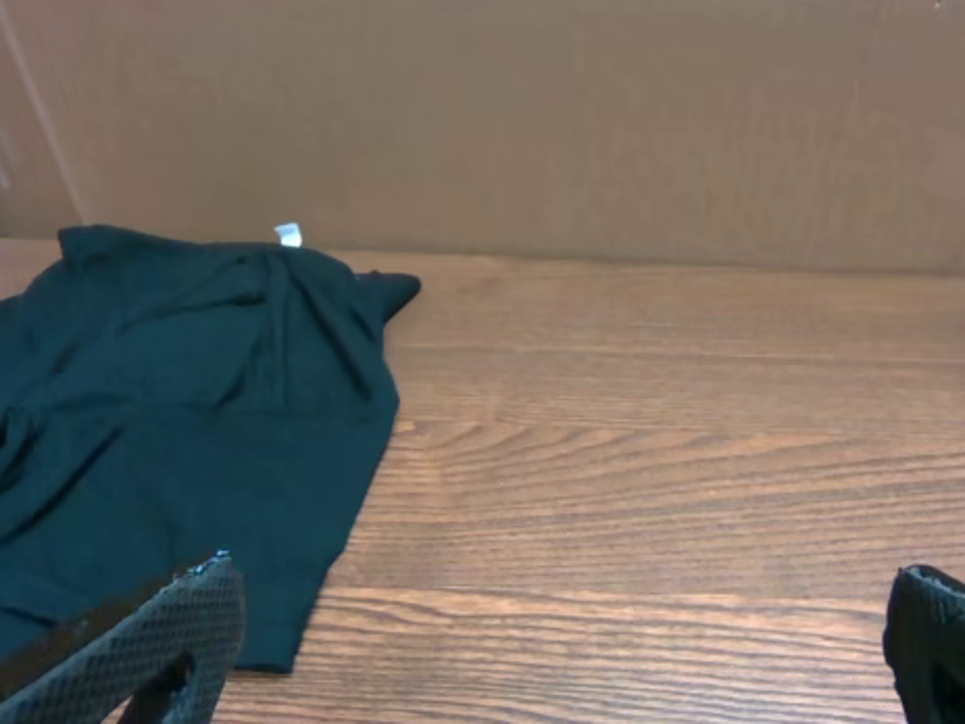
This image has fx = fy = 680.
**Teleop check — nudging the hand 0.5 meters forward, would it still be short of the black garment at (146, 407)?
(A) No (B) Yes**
(A) No

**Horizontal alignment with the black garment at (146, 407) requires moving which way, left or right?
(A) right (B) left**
(B) left

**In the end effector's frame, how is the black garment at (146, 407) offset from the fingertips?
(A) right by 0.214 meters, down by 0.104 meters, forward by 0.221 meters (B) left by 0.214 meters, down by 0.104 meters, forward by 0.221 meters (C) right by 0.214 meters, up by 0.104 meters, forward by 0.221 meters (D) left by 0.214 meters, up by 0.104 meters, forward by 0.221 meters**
(B) left by 0.214 meters, down by 0.104 meters, forward by 0.221 meters

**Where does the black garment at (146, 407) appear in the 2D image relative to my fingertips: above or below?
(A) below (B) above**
(B) above

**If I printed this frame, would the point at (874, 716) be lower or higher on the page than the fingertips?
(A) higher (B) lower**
(B) lower

